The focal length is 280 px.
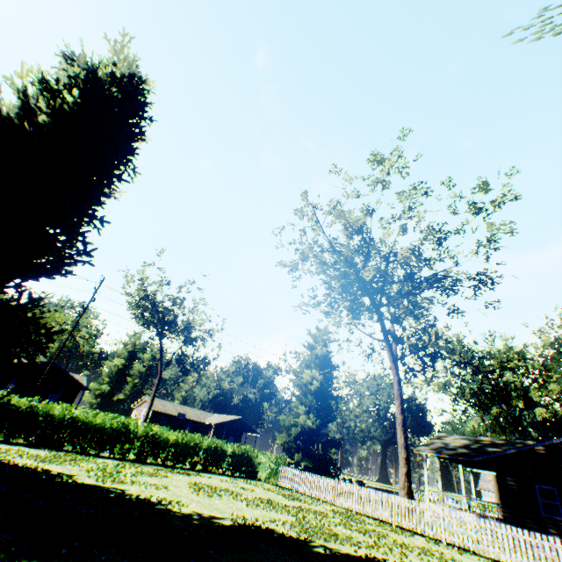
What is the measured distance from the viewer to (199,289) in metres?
37.6

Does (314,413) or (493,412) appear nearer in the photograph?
(314,413)

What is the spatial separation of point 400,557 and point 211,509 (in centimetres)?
661

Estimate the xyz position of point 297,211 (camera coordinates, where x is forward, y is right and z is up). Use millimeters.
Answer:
(25203, 1457, 6261)

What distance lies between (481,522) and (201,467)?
59.3 ft

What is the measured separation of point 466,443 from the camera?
947 inches

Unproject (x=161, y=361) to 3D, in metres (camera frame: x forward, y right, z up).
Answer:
(39.62, -16.90, -11.33)

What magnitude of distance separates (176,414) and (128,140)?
4871 cm

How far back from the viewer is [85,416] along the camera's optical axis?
17.3 meters

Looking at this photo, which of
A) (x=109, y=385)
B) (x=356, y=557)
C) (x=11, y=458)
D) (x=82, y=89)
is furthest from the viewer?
(x=109, y=385)

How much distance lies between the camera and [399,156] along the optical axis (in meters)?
17.2

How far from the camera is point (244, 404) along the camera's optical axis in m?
68.6

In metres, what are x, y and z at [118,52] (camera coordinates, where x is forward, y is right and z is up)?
(14.94, -8.66, 12.16)

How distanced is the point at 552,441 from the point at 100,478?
25.9 m

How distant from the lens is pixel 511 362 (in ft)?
120

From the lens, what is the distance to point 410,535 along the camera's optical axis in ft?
44.2

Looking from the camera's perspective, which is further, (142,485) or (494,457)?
(494,457)

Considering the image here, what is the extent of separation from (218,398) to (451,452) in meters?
58.5

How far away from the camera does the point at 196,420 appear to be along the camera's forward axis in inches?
2080

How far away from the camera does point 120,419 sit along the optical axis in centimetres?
1927

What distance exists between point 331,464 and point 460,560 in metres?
19.5

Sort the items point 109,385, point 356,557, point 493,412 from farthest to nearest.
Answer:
1. point 109,385
2. point 493,412
3. point 356,557

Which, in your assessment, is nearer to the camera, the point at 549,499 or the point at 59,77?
the point at 59,77
